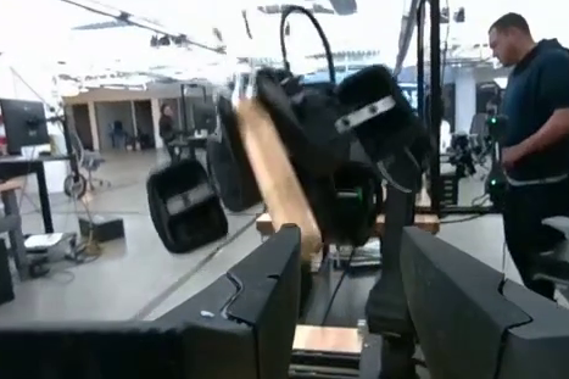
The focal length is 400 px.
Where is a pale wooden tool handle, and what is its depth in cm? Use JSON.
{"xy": [274, 177], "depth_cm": 17.5}
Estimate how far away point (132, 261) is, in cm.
381.8
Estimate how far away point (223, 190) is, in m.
0.258
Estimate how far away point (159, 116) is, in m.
5.257
